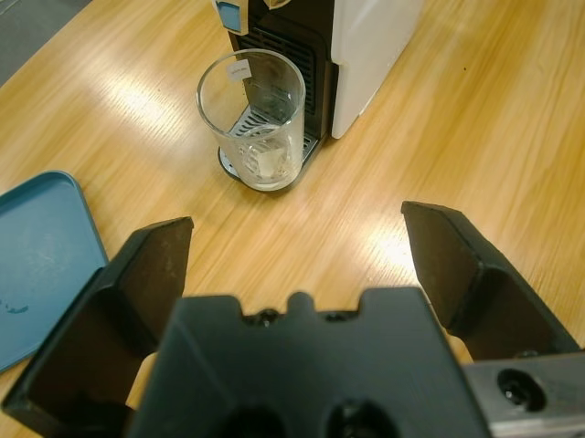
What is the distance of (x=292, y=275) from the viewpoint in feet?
0.84

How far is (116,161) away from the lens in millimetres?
294

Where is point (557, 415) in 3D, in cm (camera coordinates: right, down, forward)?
(4.1, 2.8, 4.1)

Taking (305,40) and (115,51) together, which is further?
(115,51)

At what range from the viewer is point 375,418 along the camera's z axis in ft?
0.13

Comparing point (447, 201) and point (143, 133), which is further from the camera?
point (143, 133)

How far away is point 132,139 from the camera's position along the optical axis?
0.30m

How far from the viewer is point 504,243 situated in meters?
0.26

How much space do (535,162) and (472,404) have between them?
33.9 cm

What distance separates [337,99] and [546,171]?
0.23 m

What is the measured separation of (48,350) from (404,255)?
0.25m

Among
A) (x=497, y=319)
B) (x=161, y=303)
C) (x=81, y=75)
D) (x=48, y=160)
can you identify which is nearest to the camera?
(x=497, y=319)

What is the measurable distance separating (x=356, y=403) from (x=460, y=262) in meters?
0.06

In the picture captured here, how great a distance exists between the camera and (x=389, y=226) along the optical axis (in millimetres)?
264

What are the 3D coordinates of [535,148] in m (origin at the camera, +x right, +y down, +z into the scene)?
(0.248, -0.093, 0.281)

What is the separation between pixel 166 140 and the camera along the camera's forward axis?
29.9 cm

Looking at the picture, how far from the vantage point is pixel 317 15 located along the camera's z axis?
15.7cm
